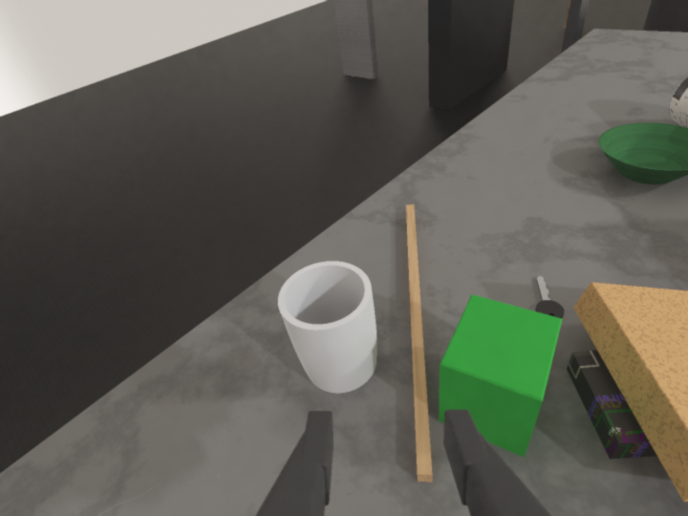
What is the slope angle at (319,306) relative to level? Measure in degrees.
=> 88
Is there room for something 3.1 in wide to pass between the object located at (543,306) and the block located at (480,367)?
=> no
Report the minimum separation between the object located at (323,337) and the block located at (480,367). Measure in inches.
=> 2.0
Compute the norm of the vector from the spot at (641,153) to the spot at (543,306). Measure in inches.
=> 10.5
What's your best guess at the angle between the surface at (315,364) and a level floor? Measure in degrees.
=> 88
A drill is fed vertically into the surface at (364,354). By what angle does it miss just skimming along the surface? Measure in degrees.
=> 3
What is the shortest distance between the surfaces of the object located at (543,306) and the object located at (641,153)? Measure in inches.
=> 6.4
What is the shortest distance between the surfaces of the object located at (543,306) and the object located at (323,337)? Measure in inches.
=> 5.0
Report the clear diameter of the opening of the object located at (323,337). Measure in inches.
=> 2.0
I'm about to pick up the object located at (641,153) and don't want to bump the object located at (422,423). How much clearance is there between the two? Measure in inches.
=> 7.8
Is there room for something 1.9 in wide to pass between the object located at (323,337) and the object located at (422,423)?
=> no
